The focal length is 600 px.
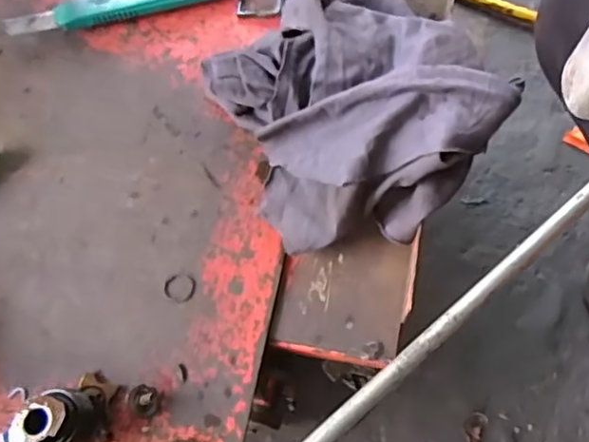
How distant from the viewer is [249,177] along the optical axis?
0.456 metres

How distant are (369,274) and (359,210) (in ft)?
0.155

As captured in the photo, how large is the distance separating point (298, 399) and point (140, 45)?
1.098ft

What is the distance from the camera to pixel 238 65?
447 mm

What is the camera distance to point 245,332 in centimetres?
40.8

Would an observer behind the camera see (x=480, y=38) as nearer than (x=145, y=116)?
No

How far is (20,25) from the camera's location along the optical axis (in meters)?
0.505

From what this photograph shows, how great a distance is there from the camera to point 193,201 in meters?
0.448

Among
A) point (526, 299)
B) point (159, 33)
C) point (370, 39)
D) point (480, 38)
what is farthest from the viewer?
point (480, 38)

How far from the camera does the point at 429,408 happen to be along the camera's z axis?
0.534 metres

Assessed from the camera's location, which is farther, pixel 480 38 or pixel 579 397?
pixel 480 38

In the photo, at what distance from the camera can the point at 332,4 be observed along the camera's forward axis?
1.601 ft

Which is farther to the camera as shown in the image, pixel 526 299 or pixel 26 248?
pixel 526 299

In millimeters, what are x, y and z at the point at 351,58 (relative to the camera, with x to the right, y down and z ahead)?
(42, -117, 438)

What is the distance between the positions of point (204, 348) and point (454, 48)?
0.908 ft

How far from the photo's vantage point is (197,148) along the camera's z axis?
18.25 inches

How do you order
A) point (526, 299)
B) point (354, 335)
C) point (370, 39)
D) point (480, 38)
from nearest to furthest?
point (354, 335)
point (370, 39)
point (526, 299)
point (480, 38)

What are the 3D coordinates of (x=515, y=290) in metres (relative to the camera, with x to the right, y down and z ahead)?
(0.219, 0.069, 0.570)

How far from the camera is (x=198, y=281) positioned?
1.385ft

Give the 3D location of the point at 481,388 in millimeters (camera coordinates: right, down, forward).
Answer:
(174, 156, 535)

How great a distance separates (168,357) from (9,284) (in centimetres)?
12.3

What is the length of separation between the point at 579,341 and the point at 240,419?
0.347m

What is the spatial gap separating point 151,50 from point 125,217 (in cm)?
14.7
